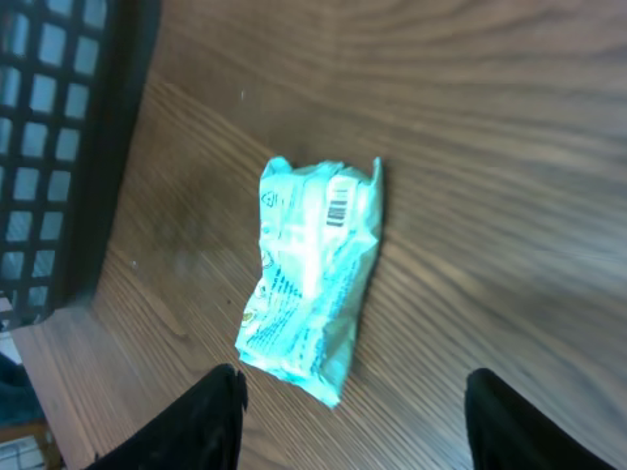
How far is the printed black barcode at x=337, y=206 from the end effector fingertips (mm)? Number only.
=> 126
